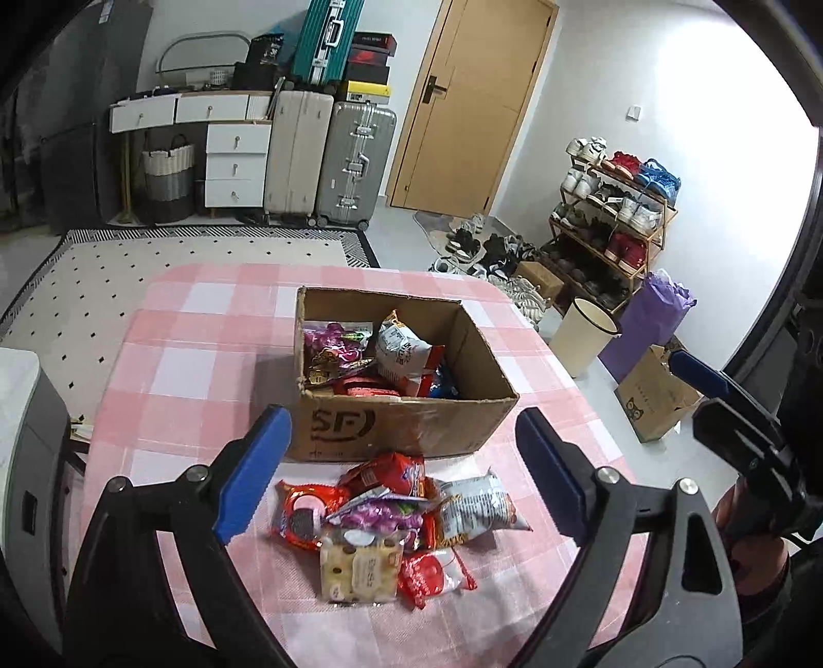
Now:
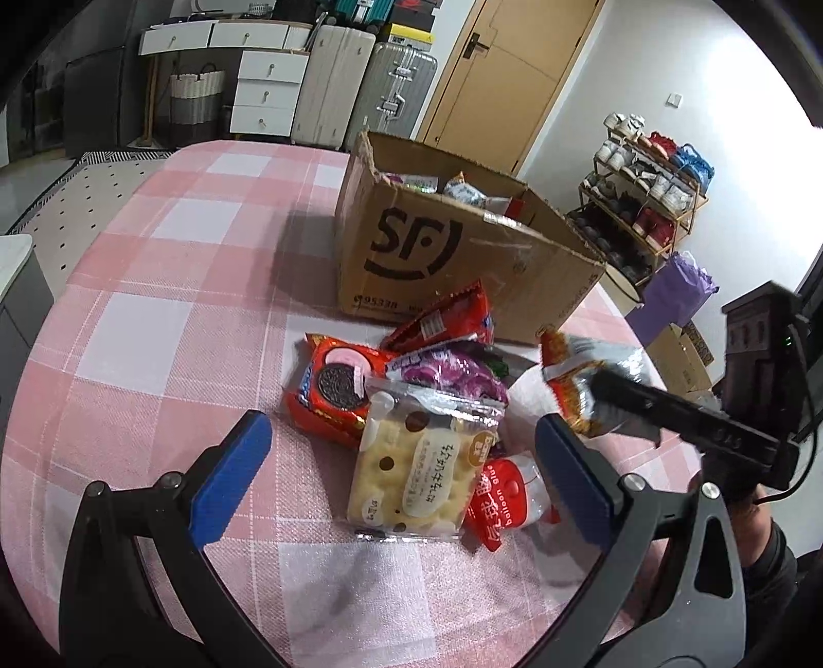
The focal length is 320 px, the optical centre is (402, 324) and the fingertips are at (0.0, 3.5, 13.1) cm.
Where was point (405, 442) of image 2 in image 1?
[345, 559]
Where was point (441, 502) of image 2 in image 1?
[377, 586]
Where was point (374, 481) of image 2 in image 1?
[333, 578]
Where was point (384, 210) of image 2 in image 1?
[313, 411]
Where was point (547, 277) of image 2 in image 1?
[460, 419]
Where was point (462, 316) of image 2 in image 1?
[387, 470]
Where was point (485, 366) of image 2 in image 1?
[398, 507]
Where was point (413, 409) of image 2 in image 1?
[345, 543]
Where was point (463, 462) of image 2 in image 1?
[385, 566]
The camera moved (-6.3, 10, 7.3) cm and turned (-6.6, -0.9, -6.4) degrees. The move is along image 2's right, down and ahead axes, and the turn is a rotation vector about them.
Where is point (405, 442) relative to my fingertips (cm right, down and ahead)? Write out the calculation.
Same point in image 1: (345, 559)
Lens distortion: too large to triangulate
Estimated depth: about 14.4 cm
Right of the camera: about 0.2 cm
Down from the camera: about 5.6 cm
Offset = (right, down, depth) - fingertips = (0.2, 5.6, 14.4) - (0.0, 3.5, 13.1) = (0.2, 2.1, 1.3) cm
Between the fingers? no
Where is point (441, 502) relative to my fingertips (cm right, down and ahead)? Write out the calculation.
Same point in image 1: (377, 586)
Lens distortion: too large to triangulate
Estimated depth: about 14.3 cm
Right of the camera: about 2.0 cm
Down from the camera: about 9.0 cm
Offset = (right, down, depth) - fingertips = (2.0, 9.0, 14.3) - (0.0, 3.5, 13.1) = (2.0, 5.5, 1.2) cm
Between the fingers? no
